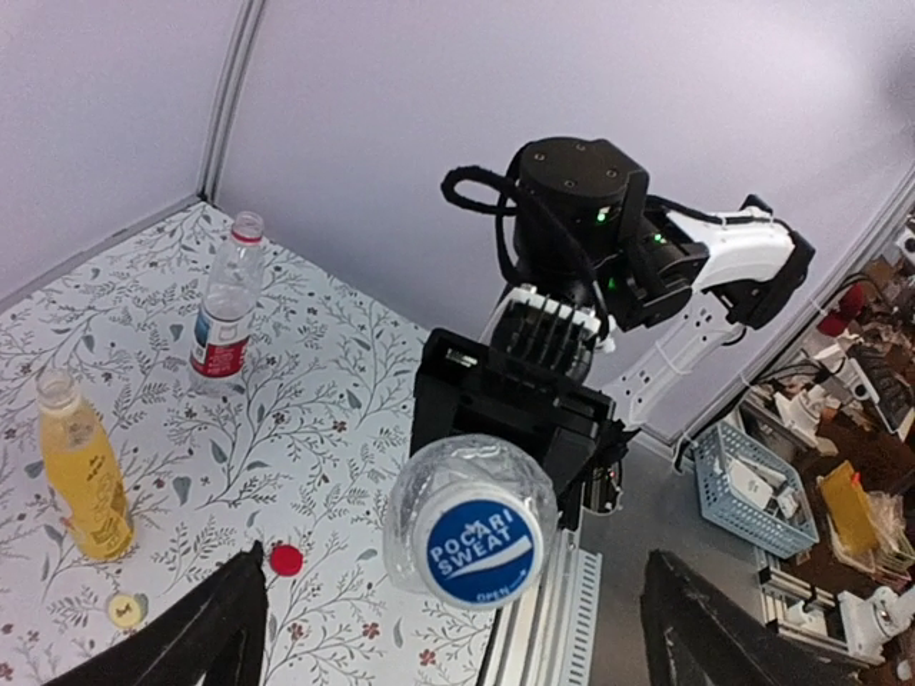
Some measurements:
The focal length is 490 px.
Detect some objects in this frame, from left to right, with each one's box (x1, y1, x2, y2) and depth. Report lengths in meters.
1. yellow drink bottle: [37, 369, 133, 560]; 0.252 m
2. yellow bottle cap: [107, 595, 146, 629]; 0.306 m
3. red bottle cap: [270, 545, 305, 576]; 0.419 m
4. gray plastic basket: [688, 422, 819, 559]; 0.799 m

